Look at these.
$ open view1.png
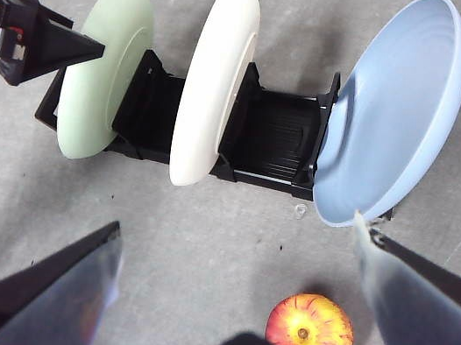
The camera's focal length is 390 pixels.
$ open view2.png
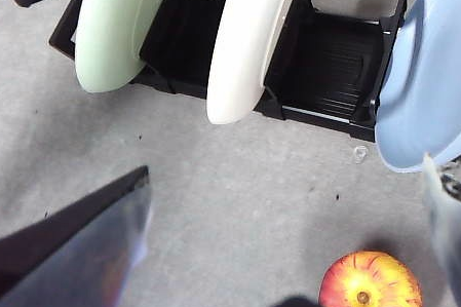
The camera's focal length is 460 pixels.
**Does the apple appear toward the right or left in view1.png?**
Right

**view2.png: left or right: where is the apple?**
Right

